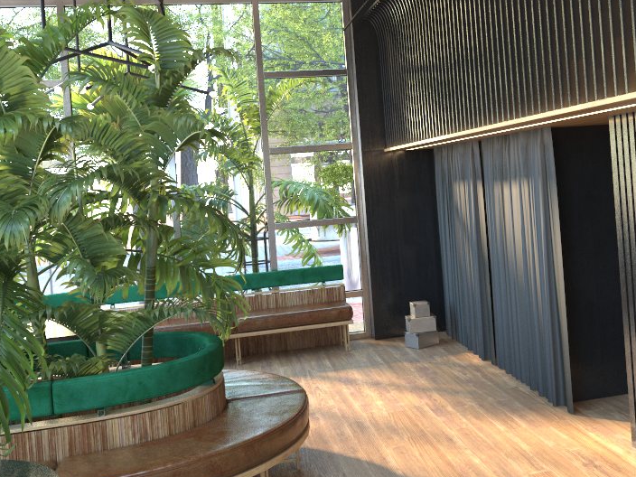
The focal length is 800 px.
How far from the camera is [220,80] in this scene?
8.63m

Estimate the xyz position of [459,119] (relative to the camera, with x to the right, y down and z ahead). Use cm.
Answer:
(108, -91, 604)

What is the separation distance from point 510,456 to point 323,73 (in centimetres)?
504

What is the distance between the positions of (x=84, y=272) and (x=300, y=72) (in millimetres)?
4577

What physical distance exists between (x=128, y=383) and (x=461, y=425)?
2364 mm

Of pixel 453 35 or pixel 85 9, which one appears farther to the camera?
pixel 453 35

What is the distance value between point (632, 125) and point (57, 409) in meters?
3.44

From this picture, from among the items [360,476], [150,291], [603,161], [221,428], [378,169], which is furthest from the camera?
[378,169]

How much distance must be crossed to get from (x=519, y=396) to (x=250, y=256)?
363 cm

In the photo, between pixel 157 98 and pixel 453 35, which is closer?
pixel 157 98

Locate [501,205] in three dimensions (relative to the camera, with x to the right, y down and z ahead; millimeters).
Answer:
(1535, -271, 6595)

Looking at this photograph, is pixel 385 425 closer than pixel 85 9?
No

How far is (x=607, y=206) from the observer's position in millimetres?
5760

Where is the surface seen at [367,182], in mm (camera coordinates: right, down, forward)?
(531, -600, 8658)

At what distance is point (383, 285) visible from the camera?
875 centimetres

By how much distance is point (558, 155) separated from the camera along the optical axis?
5.69 m

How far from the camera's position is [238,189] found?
28.6ft

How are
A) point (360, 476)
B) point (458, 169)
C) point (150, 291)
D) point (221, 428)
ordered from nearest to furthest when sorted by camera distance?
point (221, 428) → point (360, 476) → point (150, 291) → point (458, 169)

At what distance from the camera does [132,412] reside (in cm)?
443

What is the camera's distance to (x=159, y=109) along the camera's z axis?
200 inches

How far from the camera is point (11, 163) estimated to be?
482 cm

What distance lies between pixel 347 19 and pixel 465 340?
3.68 meters

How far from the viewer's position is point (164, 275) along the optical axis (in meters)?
5.75
